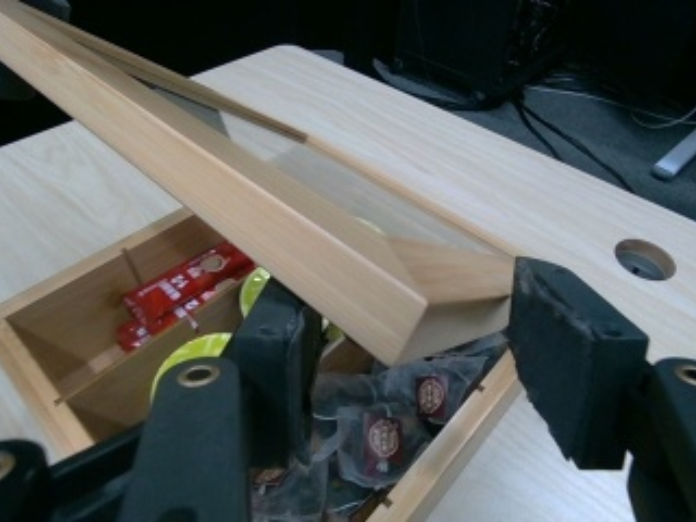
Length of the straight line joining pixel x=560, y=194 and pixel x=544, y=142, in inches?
52.5 inches
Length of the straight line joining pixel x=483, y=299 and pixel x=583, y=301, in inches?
0.8 inches
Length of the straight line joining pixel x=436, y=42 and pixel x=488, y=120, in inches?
13.7 inches
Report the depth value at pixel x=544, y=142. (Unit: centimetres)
163.5 centimetres
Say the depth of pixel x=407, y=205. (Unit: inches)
12.7 inches
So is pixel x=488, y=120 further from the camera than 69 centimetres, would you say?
yes
